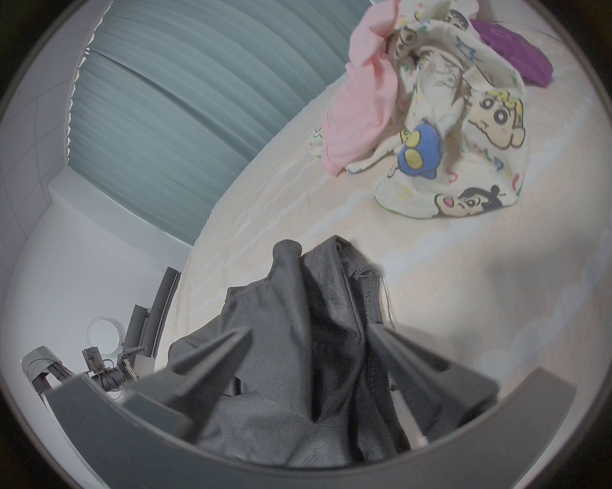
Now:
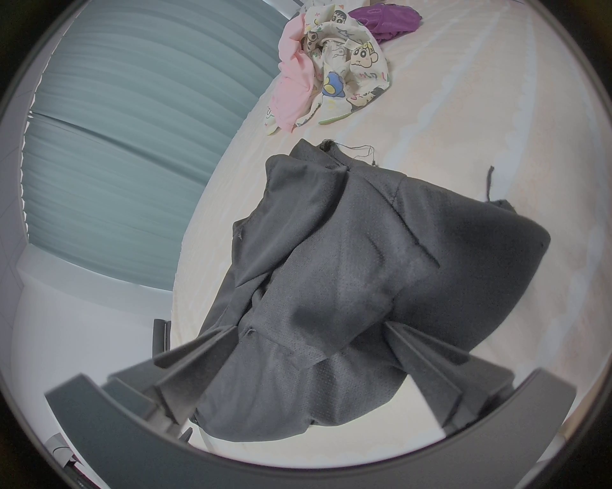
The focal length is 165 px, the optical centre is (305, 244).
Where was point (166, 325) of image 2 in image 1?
[176, 275]
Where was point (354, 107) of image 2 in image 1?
[440, 214]
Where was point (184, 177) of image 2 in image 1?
[231, 146]
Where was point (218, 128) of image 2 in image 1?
[277, 105]
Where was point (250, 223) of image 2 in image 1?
[243, 300]
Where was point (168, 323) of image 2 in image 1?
[179, 276]
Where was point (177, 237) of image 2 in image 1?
[211, 201]
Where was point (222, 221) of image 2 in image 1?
[239, 234]
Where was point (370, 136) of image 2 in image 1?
[433, 310]
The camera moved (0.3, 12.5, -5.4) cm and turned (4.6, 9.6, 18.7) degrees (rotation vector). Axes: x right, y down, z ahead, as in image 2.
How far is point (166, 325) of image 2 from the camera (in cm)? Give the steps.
In image 1: (176, 275)
Lens distortion: too large to triangulate
Estimated depth ≈ 159.3 cm
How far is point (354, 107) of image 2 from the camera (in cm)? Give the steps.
In image 1: (440, 214)
Lens distortion: too large to triangulate
Estimated depth ≈ 15.4 cm
